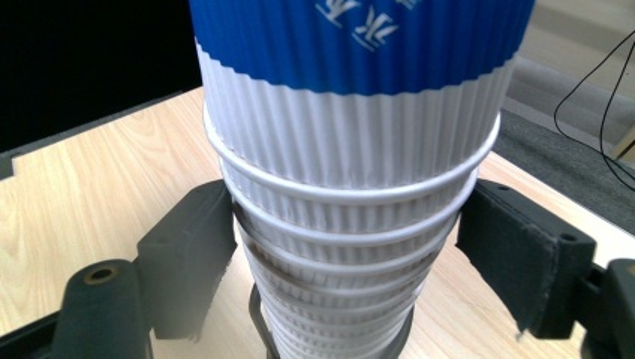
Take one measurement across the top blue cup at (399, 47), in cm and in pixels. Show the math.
True size ≈ 5.1 cm
Opposite edges: (202, 47), (517, 47)
Size in pixels = 517 − 202 = 315 px
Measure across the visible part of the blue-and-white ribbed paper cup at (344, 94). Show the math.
True size ≈ 5.5 cm
Opposite edges: (205, 94), (503, 94)
Size in pixels = 503 − 205 = 298 px
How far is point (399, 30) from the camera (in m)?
0.042
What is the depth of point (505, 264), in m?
0.080
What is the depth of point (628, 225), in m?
1.102
